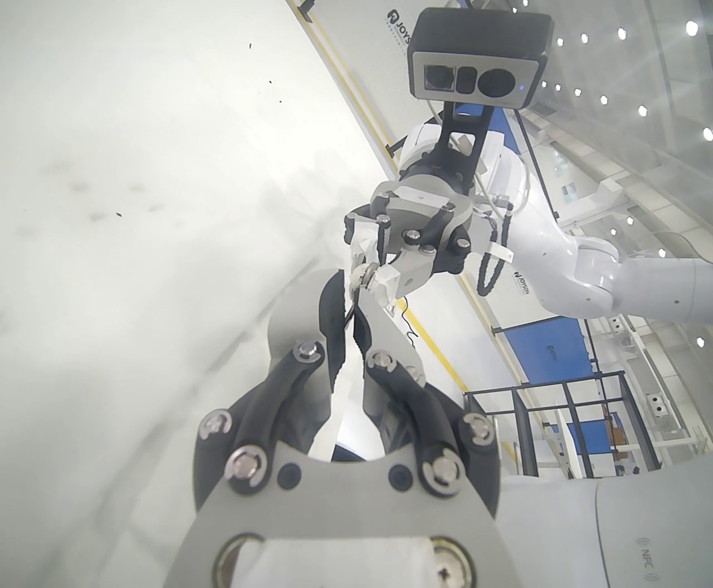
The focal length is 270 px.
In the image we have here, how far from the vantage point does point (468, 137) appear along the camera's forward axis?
20.3cm

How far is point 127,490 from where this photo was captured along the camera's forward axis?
0.368ft

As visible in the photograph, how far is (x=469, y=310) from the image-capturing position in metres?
3.513

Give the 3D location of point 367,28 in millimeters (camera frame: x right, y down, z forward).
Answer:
(186, -2303, 2181)

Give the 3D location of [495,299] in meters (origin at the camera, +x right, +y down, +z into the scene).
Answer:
(1.979, 0.075, 3.482)

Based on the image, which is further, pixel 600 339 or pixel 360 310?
pixel 600 339

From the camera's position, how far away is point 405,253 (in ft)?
0.514

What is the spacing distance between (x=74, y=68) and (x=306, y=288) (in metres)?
0.200

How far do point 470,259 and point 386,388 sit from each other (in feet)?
11.625

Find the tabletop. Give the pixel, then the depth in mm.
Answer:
(116, 213), 138 mm

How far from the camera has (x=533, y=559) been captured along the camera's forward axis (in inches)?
9.93

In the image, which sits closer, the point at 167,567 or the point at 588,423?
the point at 167,567

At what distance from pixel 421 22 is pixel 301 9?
10.437ft

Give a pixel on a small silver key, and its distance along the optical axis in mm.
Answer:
(363, 275), 136 mm

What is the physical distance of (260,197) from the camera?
235 mm

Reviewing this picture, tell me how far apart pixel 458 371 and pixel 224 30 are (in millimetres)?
2691

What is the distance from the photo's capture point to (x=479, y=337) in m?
3.419

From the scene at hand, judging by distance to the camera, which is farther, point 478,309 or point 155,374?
point 478,309

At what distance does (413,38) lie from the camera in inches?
5.05
